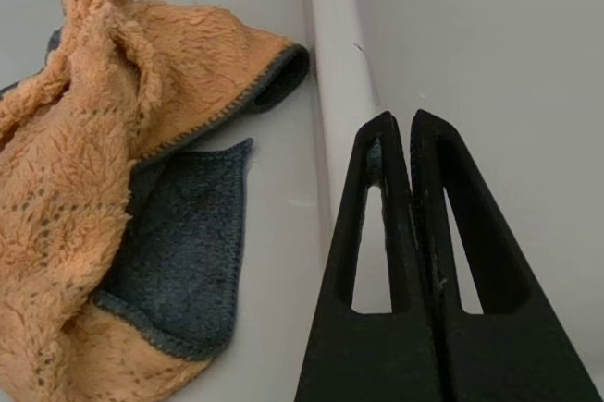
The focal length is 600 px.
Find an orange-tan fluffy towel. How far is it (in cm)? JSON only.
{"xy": [105, 219], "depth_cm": 17.7}
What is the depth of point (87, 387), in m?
0.173
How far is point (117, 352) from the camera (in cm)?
17.9
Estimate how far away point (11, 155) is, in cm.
18.0
